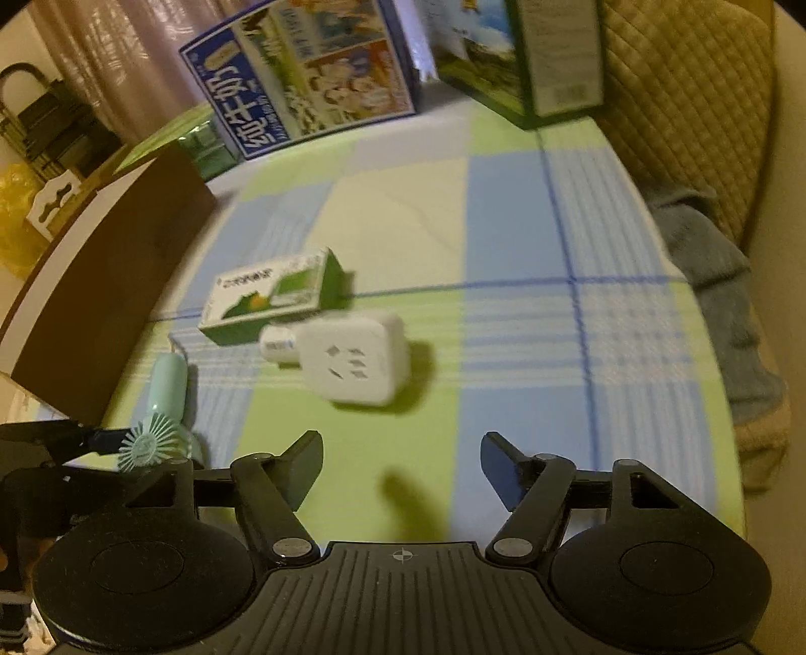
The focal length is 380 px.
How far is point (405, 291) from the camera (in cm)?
26.9
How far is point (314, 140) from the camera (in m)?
0.47
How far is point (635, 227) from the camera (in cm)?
24.4
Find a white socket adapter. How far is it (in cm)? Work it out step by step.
Pixel: (351, 355)
Endpoints: (332, 312), (337, 401)
Span in the image = √((337 − 332)² + (401 − 312)²) = 89 px
True span ≈ 5.1 cm
Depth = focal length × true span / span in the image = 380 × 5.1 / 89 = 21.8 cm
